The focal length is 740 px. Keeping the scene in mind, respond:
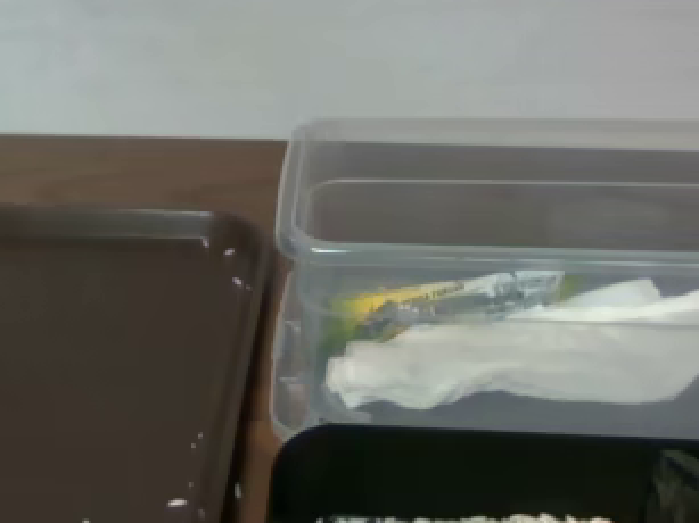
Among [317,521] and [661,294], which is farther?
[661,294]

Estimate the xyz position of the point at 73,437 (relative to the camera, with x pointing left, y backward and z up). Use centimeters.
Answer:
(12.3, -31.9, -7.9)

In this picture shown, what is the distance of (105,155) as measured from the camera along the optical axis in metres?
0.581

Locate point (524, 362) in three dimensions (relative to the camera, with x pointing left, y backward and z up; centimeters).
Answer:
(-7.8, -34.5, -4.5)

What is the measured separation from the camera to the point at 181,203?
516mm

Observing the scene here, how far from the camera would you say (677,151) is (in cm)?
39.1

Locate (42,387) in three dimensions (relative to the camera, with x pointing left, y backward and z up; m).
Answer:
(0.149, -0.345, -0.061)

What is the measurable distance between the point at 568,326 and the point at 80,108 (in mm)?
438

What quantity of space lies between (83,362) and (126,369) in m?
0.024

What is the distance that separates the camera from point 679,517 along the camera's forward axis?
0.093 m

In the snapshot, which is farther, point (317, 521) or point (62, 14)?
point (62, 14)

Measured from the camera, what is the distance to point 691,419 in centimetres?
32.3

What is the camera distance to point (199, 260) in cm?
45.1

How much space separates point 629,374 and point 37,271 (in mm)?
328

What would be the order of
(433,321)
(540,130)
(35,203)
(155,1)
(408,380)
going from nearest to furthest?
1. (408,380)
2. (433,321)
3. (540,130)
4. (35,203)
5. (155,1)

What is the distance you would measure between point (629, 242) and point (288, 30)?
30.2 centimetres

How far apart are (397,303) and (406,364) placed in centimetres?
3.8

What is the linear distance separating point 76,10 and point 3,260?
234 millimetres

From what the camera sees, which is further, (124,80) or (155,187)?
(124,80)

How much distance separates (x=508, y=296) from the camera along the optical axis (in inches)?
14.72

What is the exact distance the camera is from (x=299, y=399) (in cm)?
34.3

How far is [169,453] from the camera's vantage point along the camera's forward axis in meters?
0.315

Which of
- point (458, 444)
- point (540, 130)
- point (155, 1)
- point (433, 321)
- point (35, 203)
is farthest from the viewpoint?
point (155, 1)
